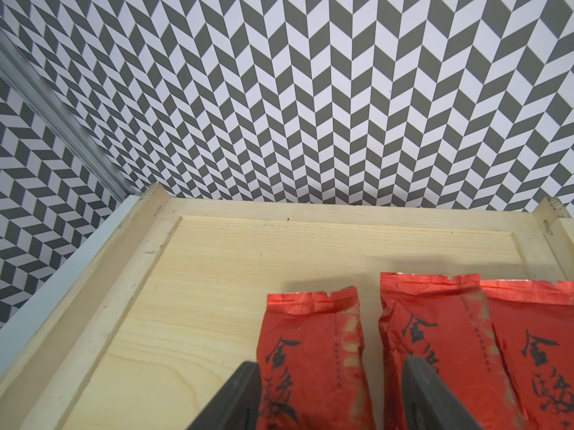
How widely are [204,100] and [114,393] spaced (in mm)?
348

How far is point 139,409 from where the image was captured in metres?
0.13

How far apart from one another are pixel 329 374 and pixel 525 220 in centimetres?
17.7

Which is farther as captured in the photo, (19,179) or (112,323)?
(19,179)

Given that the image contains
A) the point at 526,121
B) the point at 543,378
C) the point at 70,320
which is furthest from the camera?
the point at 526,121

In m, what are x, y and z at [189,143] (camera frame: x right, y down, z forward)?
(-0.166, -0.115, 0.453)

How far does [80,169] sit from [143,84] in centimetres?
25.9

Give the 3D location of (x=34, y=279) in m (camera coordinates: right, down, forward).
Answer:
(-0.450, 0.109, 0.487)

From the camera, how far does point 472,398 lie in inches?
3.42

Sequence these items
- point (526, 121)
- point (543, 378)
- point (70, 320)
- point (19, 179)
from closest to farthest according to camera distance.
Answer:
point (543, 378) < point (70, 320) < point (526, 121) < point (19, 179)

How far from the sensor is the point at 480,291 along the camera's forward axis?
0.12 metres

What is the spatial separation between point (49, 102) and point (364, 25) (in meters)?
0.53

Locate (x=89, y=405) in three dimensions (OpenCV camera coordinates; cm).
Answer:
(-10.3, 9.3, 13.6)

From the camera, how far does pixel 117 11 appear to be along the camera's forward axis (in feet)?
1.10

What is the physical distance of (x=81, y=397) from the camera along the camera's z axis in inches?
5.47

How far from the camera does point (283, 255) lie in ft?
0.59

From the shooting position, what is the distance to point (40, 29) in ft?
1.28

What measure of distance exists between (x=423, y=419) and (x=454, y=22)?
1.026ft

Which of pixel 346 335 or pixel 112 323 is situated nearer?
pixel 346 335

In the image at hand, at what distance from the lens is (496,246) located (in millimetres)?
155

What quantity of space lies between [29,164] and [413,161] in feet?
2.08
